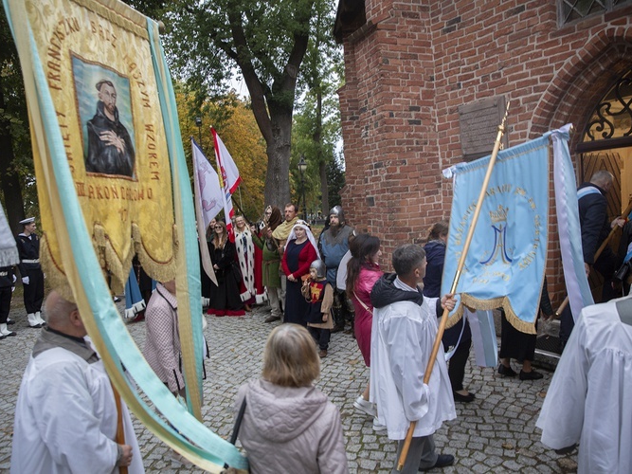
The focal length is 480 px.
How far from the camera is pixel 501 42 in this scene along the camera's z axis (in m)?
6.37

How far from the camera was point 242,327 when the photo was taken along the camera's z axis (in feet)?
28.3

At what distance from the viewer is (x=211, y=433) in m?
2.00

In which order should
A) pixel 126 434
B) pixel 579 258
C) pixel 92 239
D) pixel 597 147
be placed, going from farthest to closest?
pixel 597 147 → pixel 579 258 → pixel 126 434 → pixel 92 239

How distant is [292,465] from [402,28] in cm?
657

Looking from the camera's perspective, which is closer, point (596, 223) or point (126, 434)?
point (126, 434)

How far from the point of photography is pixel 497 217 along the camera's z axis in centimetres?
383

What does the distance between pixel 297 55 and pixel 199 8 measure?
351cm

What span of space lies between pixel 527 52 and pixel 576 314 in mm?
4185

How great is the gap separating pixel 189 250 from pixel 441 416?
2066 mm

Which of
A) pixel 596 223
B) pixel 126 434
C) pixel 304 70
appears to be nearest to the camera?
pixel 126 434

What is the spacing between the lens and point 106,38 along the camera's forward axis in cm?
235

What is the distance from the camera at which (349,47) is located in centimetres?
936

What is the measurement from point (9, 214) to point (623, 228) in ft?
48.5

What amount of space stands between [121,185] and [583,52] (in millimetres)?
5494

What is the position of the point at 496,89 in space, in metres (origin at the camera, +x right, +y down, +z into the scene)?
(2.41, -1.97, 6.48)

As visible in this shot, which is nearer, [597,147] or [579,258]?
[579,258]

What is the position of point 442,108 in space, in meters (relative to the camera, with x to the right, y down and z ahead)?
(1.88, -1.90, 7.19)

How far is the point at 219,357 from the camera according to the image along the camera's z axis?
6860mm

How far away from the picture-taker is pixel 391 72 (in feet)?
23.1

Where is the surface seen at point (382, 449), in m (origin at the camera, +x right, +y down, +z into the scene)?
(0.56, 1.79, 4.07)

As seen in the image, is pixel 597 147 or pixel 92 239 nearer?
pixel 92 239

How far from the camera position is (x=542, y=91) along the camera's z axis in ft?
19.7
